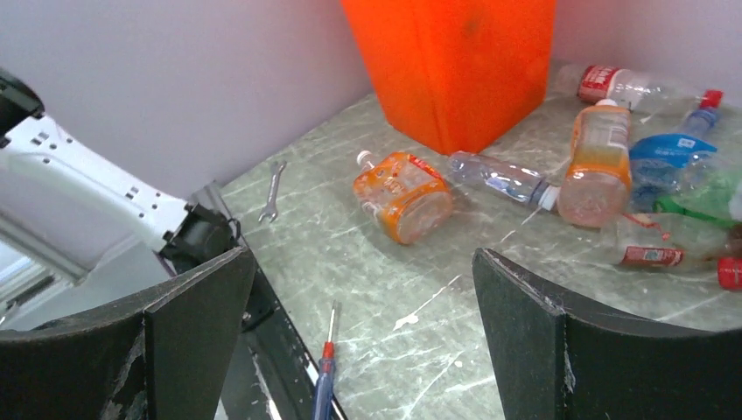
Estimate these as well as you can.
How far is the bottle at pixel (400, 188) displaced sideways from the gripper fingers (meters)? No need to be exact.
Right by 0.04m.

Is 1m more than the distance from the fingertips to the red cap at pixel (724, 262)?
Yes.

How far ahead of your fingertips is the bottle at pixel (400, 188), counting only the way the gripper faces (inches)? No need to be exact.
12in.

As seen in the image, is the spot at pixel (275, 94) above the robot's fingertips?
Yes.

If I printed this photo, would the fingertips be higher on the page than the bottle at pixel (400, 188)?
No.

